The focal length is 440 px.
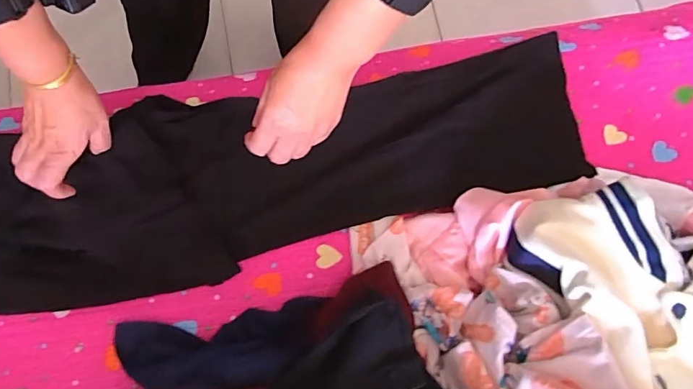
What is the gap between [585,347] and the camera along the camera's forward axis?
0.43 metres

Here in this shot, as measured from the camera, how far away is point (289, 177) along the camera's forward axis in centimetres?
54.2

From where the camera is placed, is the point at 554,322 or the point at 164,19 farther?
the point at 164,19

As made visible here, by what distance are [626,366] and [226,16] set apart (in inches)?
39.00

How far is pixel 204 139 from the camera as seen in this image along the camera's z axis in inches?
21.39

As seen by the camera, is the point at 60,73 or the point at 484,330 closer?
the point at 60,73

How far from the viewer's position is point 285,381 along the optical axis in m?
0.45

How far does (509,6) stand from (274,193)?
3.427ft

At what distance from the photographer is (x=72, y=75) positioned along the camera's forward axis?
38.3 cm

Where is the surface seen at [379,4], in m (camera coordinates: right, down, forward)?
(0.024, -0.149, 0.347)

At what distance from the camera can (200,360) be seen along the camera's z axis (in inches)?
19.01

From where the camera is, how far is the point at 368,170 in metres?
0.57

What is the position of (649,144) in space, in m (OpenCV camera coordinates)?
(0.404, -0.070, 0.662)

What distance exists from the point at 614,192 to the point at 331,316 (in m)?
0.32

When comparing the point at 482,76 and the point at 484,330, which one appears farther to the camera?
the point at 482,76

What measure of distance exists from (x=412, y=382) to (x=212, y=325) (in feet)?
0.80

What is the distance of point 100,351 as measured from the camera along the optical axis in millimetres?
498

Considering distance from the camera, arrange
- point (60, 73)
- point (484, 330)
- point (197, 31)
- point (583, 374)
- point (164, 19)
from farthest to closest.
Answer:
point (197, 31) > point (164, 19) > point (484, 330) > point (583, 374) > point (60, 73)

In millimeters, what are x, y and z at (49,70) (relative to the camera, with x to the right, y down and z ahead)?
(-267, -111, 357)

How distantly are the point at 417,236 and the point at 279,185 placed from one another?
0.18m

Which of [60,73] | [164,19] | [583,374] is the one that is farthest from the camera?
[164,19]

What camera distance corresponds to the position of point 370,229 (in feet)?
1.87

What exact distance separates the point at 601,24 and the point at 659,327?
0.47 meters
